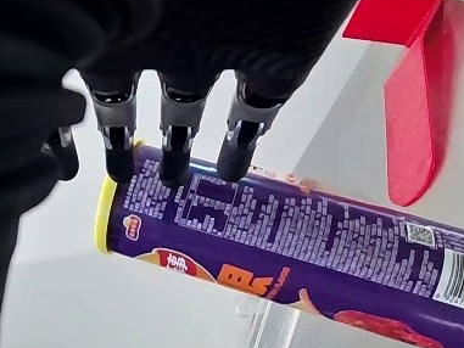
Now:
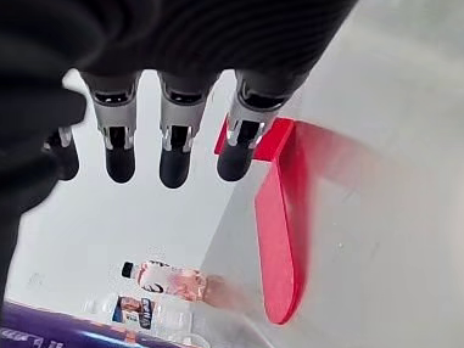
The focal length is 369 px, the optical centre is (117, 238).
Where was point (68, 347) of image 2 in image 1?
[258, 191]
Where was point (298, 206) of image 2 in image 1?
[442, 88]
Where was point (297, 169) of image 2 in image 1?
[443, 49]
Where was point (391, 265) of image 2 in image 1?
out of view
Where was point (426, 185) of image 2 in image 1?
out of view
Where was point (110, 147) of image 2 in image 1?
on the gripper
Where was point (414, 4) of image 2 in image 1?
out of view
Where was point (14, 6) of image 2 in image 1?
on the gripper
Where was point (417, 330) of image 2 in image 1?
out of view
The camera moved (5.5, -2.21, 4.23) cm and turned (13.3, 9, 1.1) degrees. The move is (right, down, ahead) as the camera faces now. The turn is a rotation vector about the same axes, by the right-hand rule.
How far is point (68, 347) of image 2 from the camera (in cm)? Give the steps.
In image 1: (258, 191)
Lens distortion: small
Without the rotation = (258, 191) rotated by (-13.3, -9, -1.1) degrees = (194, 275)
Parallax in x = 194 - 68 = 126 px
Pixels from centre = 194 - 117 = 77 px
Depth = (focal length * move right - pixels from centre * move ahead) / parallax = (369 * 5.5 - 77 * 4.23) / 126 = (2029.5 - 325.71) / 126 = 1703.79 / 126 = 13.5 cm
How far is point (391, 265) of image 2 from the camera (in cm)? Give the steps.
In image 1: out of view, so can't triangulate
Estimated depth ~ 18.1 cm
